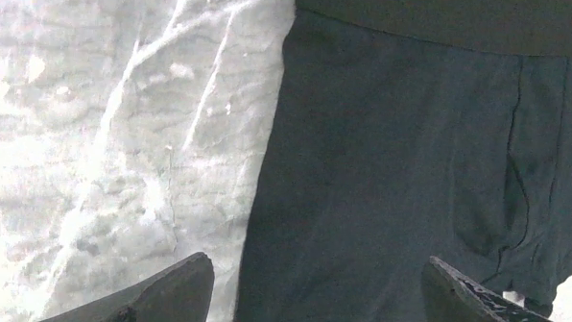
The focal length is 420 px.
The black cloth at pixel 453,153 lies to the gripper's right.
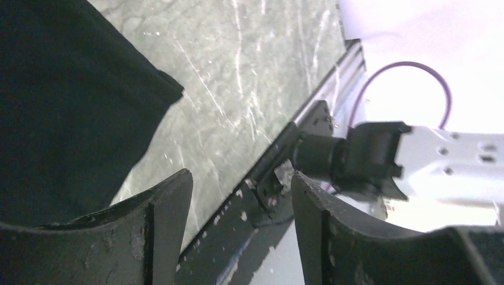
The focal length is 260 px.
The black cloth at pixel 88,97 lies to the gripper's left.
